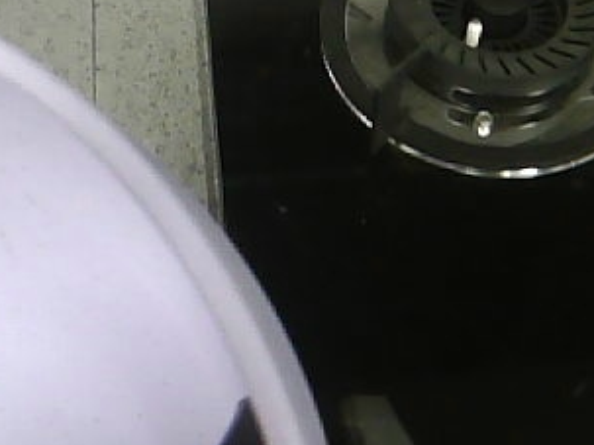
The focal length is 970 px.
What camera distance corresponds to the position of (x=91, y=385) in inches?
5.99

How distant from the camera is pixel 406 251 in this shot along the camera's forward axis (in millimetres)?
441

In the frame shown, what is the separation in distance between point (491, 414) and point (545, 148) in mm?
139

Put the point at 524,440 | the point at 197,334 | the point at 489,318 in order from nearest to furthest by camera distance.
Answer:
the point at 197,334 → the point at 524,440 → the point at 489,318

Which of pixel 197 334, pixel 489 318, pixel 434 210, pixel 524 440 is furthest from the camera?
pixel 434 210

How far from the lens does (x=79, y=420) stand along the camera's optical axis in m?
0.153

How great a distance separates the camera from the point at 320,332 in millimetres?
418

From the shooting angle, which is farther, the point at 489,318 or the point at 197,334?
the point at 489,318

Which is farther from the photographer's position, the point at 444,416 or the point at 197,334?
the point at 444,416

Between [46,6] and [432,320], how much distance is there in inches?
10.65

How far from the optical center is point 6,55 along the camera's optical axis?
120mm

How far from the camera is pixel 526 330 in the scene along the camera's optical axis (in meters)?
0.421

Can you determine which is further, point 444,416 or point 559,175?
point 559,175

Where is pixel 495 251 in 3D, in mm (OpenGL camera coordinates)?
(91, -14, -442)

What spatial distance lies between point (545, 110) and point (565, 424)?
157 mm

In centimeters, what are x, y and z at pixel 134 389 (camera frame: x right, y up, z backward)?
(-2.5, -2.6, -14.9)

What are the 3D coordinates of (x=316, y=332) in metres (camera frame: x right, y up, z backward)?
(0.009, -0.048, -0.418)

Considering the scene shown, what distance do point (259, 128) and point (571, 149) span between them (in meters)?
0.152

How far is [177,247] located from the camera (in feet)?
0.346

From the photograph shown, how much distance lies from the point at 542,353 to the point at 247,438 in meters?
0.333

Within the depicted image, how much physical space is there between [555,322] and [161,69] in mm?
235

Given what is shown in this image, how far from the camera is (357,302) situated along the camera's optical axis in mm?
427

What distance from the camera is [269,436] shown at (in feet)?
0.334
